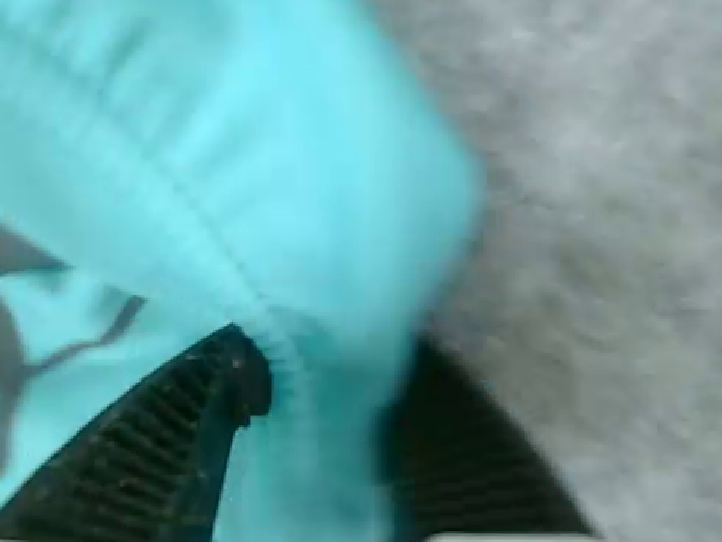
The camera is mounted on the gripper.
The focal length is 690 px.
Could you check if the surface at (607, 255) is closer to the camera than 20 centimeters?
yes
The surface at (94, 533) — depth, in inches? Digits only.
3.2
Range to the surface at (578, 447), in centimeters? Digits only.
14.8
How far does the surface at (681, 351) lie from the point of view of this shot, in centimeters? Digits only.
13.8
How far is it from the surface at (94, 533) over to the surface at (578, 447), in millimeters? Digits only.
101
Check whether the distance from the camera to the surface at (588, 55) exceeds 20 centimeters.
no
